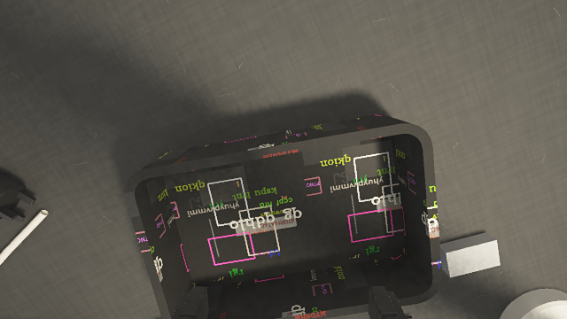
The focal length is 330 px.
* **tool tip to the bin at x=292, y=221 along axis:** 177 mm
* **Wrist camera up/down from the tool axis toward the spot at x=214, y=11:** Up
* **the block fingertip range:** 255 mm
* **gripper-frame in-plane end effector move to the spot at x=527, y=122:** 224 mm to the right, 53 mm up
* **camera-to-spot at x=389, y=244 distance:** 328 mm
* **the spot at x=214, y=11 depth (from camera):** 278 mm
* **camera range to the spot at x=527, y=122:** 304 mm
